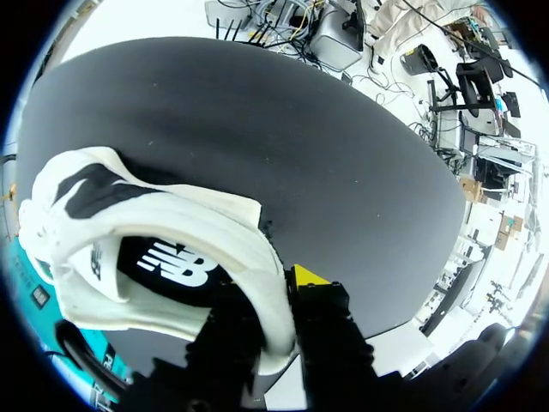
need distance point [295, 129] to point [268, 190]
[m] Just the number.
0.061
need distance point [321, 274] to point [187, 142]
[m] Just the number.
0.197
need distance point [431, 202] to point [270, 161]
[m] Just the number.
0.281
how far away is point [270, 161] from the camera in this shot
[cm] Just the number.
15.5
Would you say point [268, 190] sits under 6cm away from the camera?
nope
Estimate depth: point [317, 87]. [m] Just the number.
0.148
